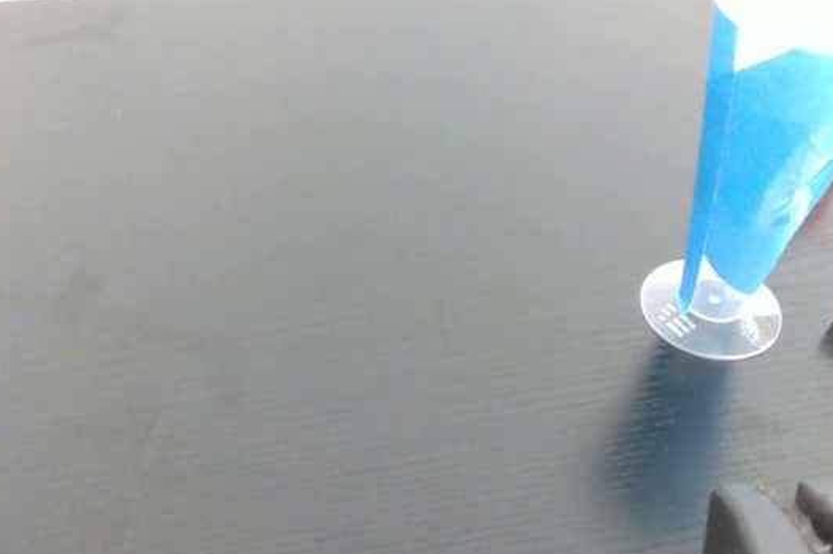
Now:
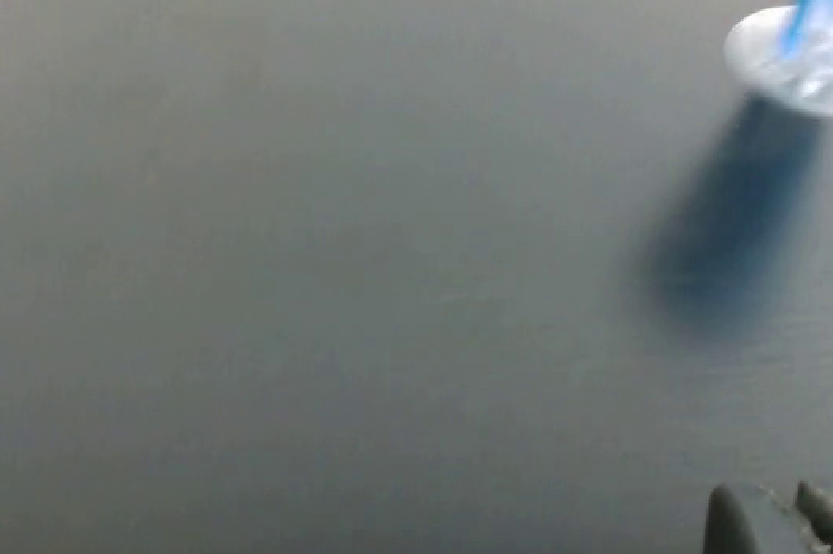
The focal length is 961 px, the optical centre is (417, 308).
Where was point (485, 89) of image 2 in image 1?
[434, 368]
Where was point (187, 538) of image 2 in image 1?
out of view
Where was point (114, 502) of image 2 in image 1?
out of view
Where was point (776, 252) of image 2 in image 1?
[692, 500]
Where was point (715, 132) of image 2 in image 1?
[632, 386]
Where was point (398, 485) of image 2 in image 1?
out of view
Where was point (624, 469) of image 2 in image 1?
out of view
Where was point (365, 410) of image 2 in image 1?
out of view
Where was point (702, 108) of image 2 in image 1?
[620, 364]
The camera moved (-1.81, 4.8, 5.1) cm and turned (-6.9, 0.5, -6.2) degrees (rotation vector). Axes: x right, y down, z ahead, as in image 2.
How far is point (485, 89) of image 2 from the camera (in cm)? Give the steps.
Match in image 1: (434, 368)
Lens distortion: small
Corrected for the turn = (434, 368) rotated by (6.9, -0.5, 6.2) degrees = (425, 253)
Disparity in y = 253 - 89 = 164 px
Pixels from centre = 253 - 308 = -55 px
Depth = (focal length * move down - pixels from centre * move ahead) / disparity = (961 * 4.8 - (-55) * 5.1) / 164 = (4612.8 - (-280.5)) / 164 = 4893.3 / 164 = 29.8 cm
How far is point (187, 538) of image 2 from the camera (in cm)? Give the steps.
Match in image 1: out of view, so can't triangulate
Estimated depth ~ 19.6 cm
